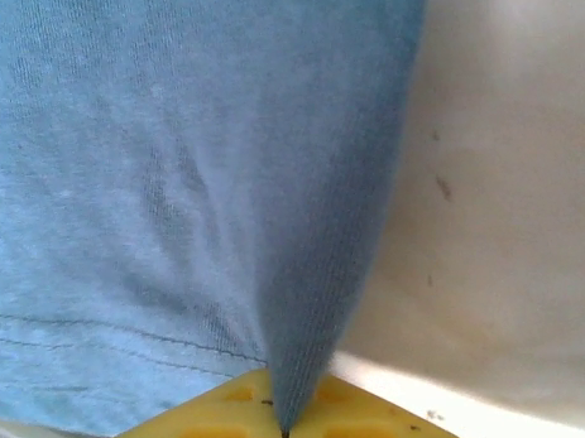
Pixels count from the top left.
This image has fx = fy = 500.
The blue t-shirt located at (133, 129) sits 0.096 m from the camera.
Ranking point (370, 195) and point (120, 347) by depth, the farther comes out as point (120, 347).
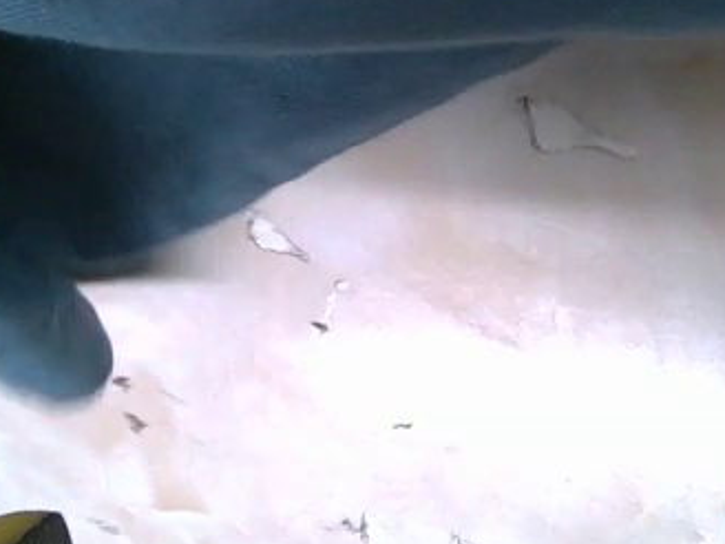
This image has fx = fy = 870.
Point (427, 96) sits 0.118 m from the camera.
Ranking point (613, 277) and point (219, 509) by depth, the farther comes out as point (219, 509).
